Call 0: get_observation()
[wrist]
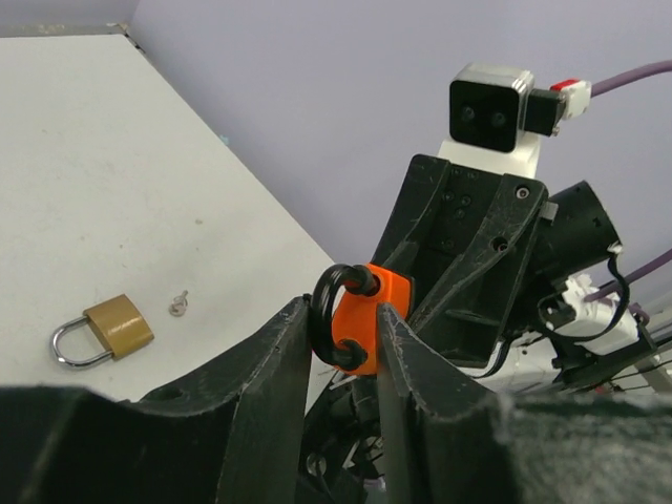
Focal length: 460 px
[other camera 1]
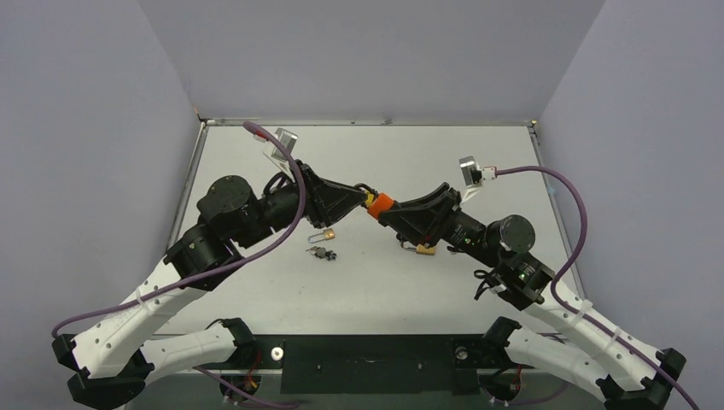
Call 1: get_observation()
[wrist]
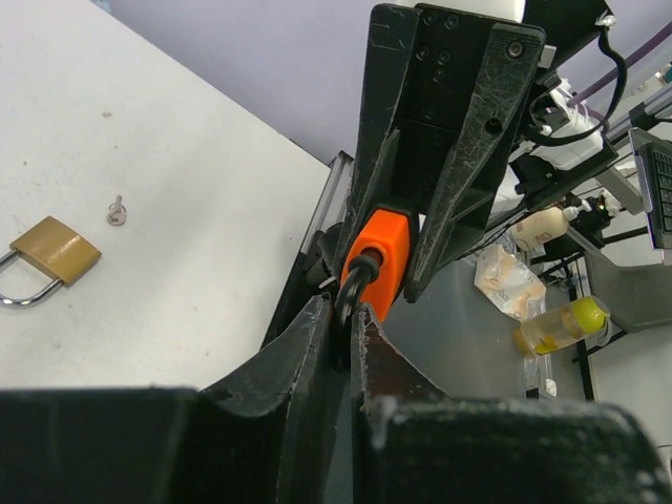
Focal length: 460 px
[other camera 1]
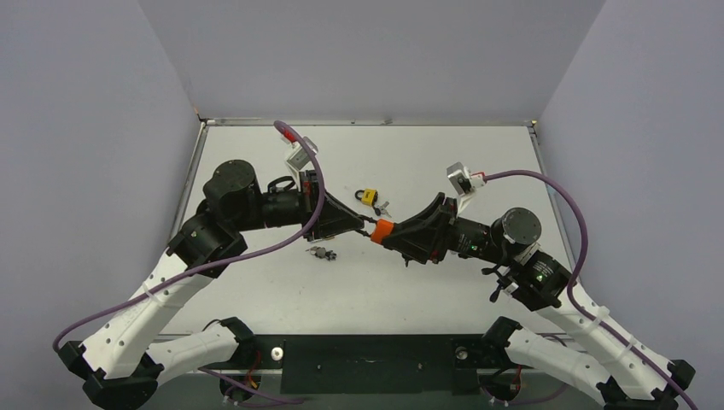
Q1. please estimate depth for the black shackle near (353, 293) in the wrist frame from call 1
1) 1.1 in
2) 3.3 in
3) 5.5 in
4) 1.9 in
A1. 3

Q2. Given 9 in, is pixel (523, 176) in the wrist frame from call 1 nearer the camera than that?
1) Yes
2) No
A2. 2

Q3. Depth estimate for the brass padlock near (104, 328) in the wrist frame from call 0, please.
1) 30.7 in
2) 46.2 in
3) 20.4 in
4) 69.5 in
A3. 3

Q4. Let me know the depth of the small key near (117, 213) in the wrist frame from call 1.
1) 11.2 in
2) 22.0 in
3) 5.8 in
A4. 2

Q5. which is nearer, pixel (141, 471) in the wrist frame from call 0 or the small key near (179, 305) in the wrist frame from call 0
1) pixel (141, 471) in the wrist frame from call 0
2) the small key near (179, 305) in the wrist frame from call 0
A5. 1

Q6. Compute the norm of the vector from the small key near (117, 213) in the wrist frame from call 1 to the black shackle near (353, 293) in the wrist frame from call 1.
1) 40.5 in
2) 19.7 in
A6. 2

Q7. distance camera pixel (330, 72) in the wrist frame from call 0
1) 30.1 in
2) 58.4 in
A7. 1

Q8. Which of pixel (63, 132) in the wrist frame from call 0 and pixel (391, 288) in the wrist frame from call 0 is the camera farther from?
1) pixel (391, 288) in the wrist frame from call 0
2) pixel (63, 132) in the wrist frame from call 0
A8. 2

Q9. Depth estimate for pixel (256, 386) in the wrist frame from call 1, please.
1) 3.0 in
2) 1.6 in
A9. 1

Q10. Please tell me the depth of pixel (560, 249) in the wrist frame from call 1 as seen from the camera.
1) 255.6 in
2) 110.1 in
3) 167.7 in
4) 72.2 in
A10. 4

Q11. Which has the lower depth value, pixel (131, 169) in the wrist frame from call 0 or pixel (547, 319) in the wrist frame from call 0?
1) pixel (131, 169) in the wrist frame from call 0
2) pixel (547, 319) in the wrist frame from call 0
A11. 2

